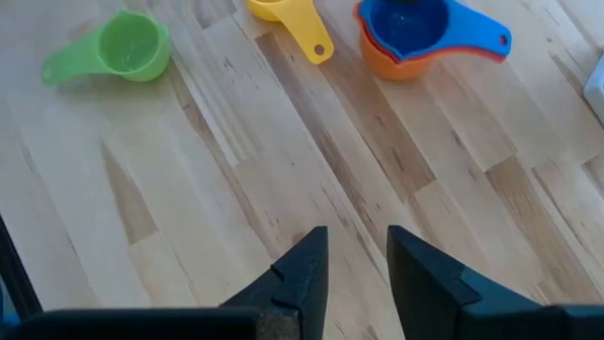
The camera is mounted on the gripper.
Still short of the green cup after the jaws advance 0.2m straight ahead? yep
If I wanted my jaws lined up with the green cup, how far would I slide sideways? 0.227m left, approximately.
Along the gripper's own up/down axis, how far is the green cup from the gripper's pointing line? Looks like 0.067m up.
